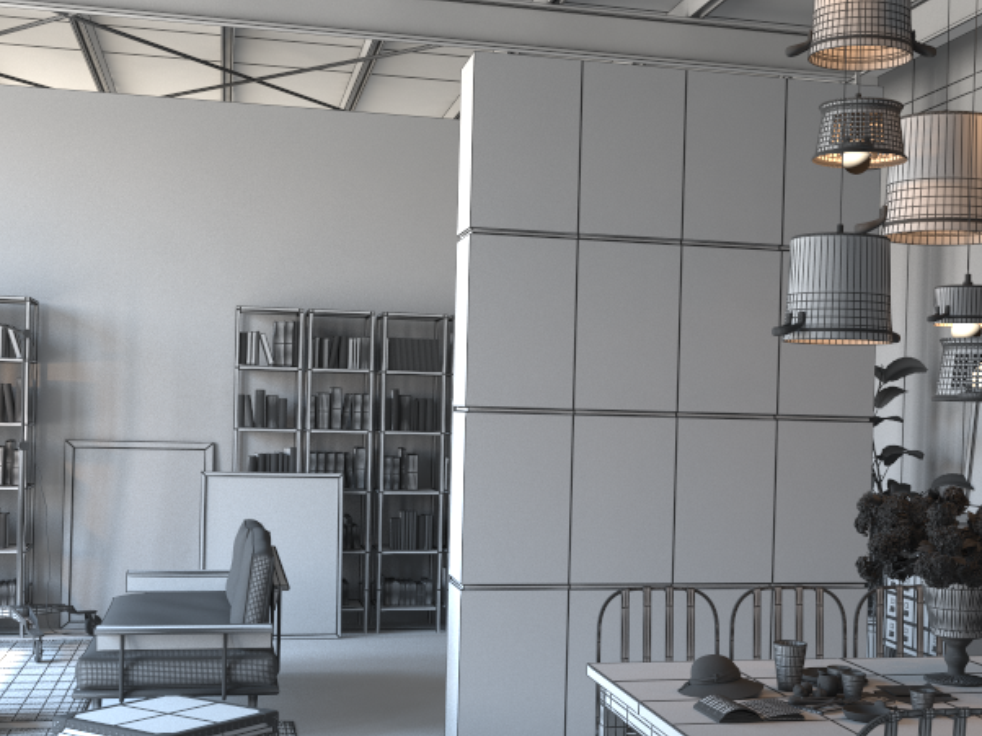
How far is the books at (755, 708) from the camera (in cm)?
398.3
